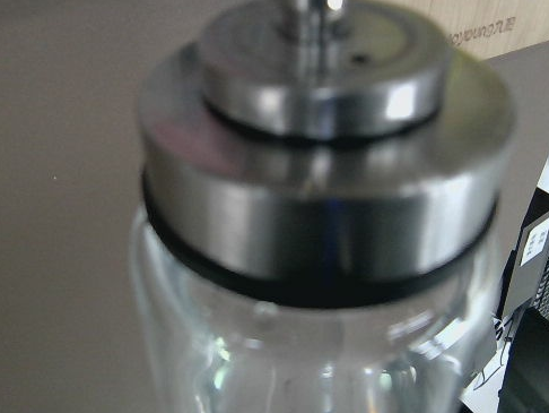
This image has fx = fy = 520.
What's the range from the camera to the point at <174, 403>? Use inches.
11.2 in
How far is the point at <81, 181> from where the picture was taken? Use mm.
275 mm
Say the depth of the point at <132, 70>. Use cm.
25.7 cm
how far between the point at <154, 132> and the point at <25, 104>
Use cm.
7.3 cm
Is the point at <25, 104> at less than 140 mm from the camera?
no
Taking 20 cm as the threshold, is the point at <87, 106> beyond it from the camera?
yes
